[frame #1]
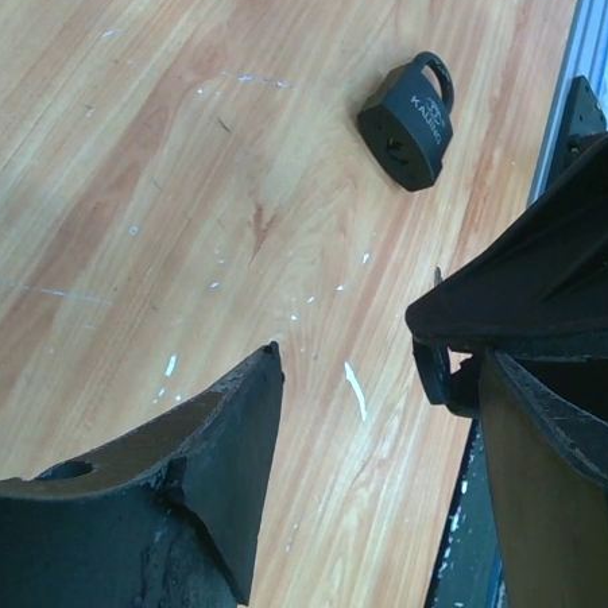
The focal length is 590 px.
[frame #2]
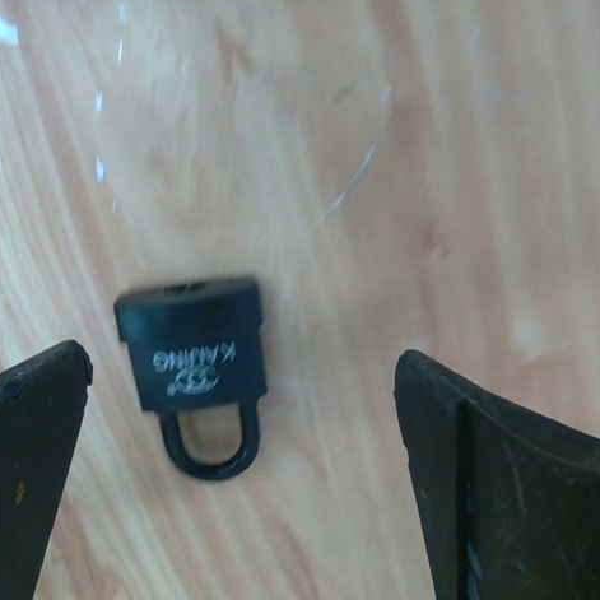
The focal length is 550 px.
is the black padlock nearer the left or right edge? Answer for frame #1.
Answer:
Right
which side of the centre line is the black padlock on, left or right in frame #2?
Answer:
Left
